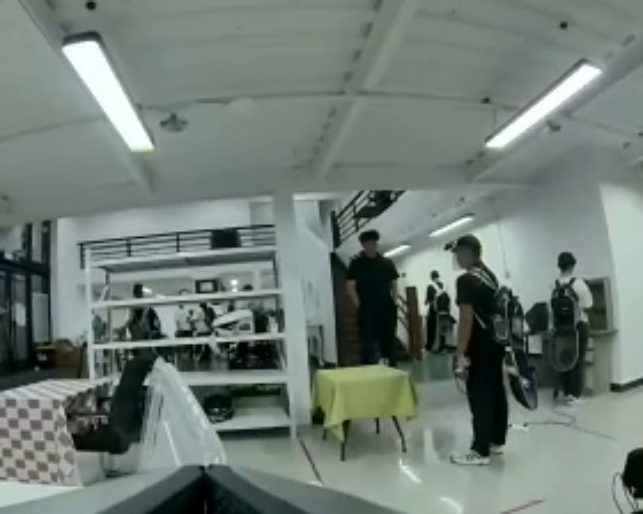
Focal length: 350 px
Of pixel column 453, row 200 and pixel column 476, row 115, the one farther from the camera is pixel column 453, row 200.
The depth of pixel column 485, row 494 is 2.0 m.
A string stretched from pixel column 210, row 37 to pixel column 152, row 157 would measure 1.7 m.
A straight line from pixel column 485, row 494 to pixel column 421, row 60 would be 3.0 m long.
